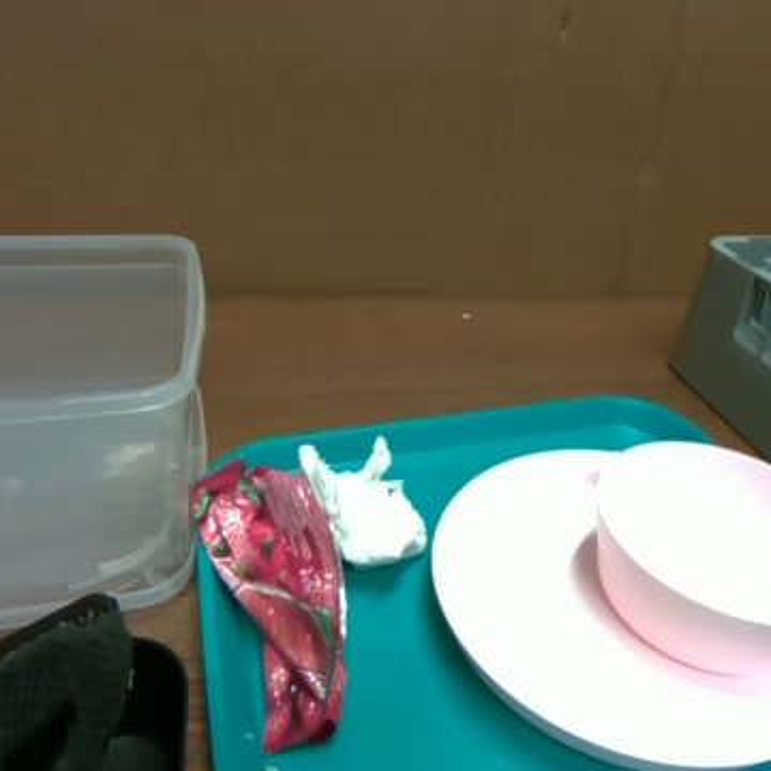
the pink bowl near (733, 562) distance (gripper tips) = 30.1 centimetres
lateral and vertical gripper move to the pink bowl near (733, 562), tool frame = 13.8 centimetres right / 16.5 centimetres down
